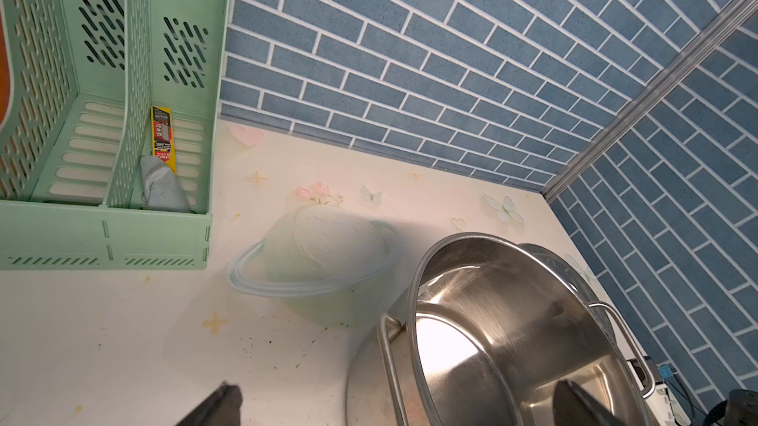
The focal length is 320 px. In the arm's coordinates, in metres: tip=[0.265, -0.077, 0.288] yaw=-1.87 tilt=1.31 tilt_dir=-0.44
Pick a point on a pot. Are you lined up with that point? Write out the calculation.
Pot: pixel (489, 329)
Where the gripper would land, going straight down: below the picture
Offset right in the picture ~ 0.255 m
Offset up in the picture ~ 0.173 m
Picture right, in the arm's axes = (cos(yaw), sin(yaw)) = (cos(-1.87), sin(-1.87)) = (-0.295, -0.956)
Picture up, in the arm's axes = (-sin(yaw), cos(yaw)) = (0.956, -0.295)
Move = offset right * picture right + offset up * picture up = 0.255 * (-0.295, -0.956) + 0.173 * (0.956, -0.295) = (0.090, -0.295) m
New position = tip + move = (0.265, -0.077) + (0.090, -0.295) = (0.355, -0.372) m
Distance to move = sqrt(0.090**2 + (-0.295)**2) = 0.308 m
Lined up (within 0.02 m)? 0.308 >= 0.02, so no
